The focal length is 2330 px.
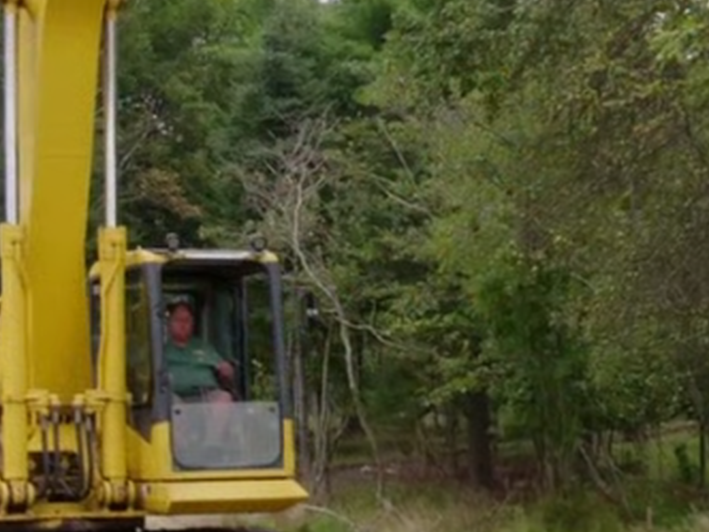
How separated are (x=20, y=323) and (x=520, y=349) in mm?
19704

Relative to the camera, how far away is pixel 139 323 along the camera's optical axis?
13.1 m

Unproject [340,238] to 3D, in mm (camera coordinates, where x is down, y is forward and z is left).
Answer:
(-419, 35368, 203)

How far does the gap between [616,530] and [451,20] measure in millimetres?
14310

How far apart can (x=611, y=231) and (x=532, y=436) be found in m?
20.1

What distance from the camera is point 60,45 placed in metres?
12.6

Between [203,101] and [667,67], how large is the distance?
97.2ft

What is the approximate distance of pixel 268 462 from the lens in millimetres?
12938

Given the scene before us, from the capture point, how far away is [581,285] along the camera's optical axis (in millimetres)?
22168

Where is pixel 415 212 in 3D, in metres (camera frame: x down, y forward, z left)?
(-0.80, 35.17, -0.92)

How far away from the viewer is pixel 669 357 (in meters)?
17.2

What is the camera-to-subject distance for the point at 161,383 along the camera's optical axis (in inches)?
511

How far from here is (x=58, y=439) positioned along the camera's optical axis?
516 inches

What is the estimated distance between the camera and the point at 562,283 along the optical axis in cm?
2828

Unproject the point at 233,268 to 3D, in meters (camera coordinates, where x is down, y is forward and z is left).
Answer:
(0.01, 13.24, 0.68)

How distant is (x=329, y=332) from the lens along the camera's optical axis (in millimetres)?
36511
